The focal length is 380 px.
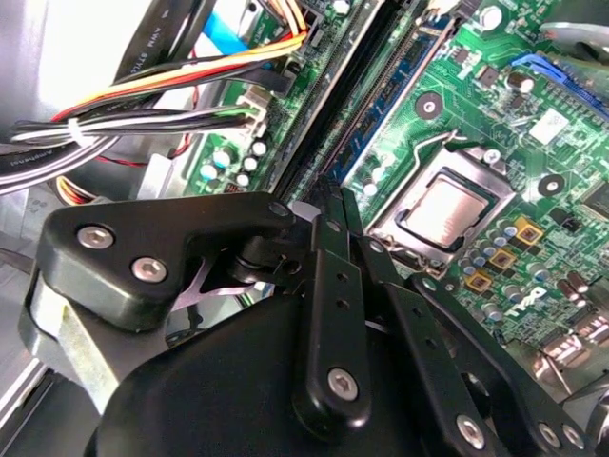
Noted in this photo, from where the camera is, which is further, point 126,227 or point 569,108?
point 569,108

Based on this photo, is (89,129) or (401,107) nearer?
(89,129)

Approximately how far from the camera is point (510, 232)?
0.189m

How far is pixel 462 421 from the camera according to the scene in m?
0.068

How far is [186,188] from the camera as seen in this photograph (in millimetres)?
195

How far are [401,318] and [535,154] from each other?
0.430 ft

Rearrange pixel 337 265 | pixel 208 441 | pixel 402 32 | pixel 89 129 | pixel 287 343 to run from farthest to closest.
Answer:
pixel 402 32 → pixel 89 129 → pixel 337 265 → pixel 287 343 → pixel 208 441

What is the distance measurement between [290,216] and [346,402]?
2.65 inches

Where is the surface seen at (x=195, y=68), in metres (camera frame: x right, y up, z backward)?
(-0.033, 0.048, -0.115)

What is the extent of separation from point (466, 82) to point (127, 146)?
0.169 m

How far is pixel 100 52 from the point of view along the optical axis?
0.177 m

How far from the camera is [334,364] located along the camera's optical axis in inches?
2.68

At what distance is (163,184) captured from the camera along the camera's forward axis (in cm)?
19.8

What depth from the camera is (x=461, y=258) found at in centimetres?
20.5

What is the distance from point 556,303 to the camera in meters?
0.221

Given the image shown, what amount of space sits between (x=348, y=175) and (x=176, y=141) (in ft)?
0.296

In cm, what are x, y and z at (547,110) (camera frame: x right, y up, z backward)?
(10.7, 5.0, -16.4)

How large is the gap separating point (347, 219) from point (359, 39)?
6.4cm

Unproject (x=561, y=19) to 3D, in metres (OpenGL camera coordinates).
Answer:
(0.080, 0.064, -0.115)

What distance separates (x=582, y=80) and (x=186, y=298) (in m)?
0.155

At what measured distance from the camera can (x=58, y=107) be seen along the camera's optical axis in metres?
0.191

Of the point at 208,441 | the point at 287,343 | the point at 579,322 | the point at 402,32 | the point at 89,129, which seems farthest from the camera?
the point at 579,322

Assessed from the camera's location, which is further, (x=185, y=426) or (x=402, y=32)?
(x=402, y=32)
